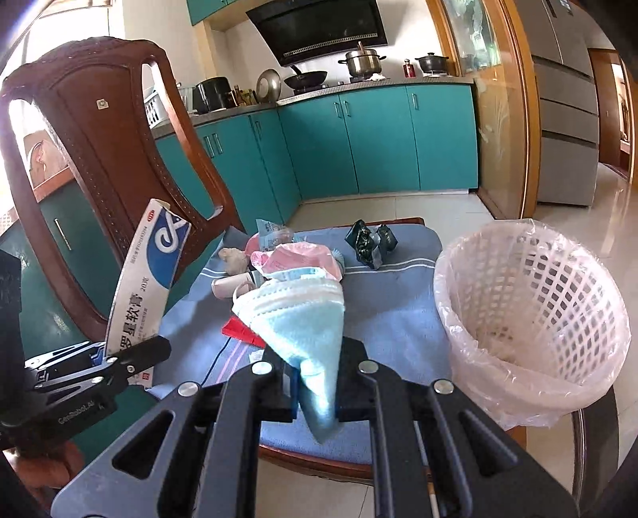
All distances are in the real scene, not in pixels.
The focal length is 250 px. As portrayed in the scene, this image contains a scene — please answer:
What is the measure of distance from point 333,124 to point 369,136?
231 millimetres

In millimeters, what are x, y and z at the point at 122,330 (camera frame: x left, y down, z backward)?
(125, 46, -117)

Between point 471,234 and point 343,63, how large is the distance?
167.4 cm

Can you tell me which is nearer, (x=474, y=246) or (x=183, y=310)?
(x=474, y=246)

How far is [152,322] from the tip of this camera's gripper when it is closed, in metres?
0.113

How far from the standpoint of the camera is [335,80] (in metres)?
1.476

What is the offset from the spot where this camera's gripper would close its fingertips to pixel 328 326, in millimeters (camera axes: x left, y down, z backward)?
(-3, -15, 53)

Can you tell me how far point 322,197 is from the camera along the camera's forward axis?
168.4 centimetres

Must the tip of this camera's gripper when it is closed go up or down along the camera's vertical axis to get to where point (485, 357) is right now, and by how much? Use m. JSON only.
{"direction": "down", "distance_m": 0.040}

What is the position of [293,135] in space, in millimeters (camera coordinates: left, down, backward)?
(147, -804, -1460)

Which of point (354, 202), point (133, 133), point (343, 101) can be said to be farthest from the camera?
point (354, 202)

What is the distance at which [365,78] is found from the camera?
127.7 cm

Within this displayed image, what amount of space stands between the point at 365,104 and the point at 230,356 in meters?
1.464

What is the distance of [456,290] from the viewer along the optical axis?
243 millimetres

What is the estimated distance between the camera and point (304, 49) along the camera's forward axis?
1.364 meters

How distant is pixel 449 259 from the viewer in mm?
251

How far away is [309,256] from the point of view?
0.818 ft

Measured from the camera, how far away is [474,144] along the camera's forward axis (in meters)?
1.166

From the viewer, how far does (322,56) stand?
54.50 inches

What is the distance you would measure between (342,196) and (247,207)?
74.0 cm

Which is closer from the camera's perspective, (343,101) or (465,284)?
(465,284)

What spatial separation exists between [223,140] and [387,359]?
1.061 m

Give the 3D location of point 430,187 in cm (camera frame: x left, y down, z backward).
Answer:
(-74.9, -46.2, -143.5)

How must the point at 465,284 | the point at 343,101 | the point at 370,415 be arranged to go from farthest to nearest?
1. the point at 343,101
2. the point at 465,284
3. the point at 370,415

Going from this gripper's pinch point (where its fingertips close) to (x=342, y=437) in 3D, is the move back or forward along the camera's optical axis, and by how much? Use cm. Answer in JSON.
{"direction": "forward", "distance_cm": 3.7}

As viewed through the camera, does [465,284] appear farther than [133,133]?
No

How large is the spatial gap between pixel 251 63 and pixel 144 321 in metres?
2.252
